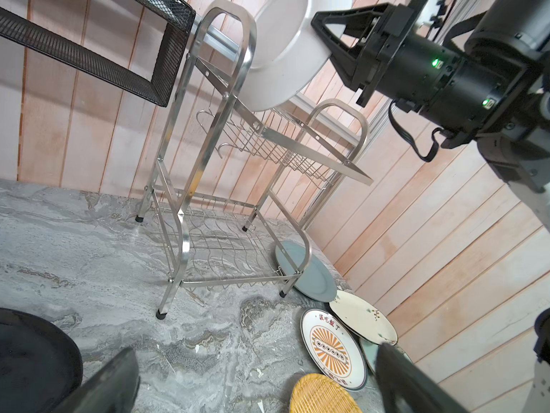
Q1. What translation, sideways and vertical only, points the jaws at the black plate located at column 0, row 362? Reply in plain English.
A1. Needs 279 mm to the left and 160 mm down to point at the black plate located at column 0, row 362.

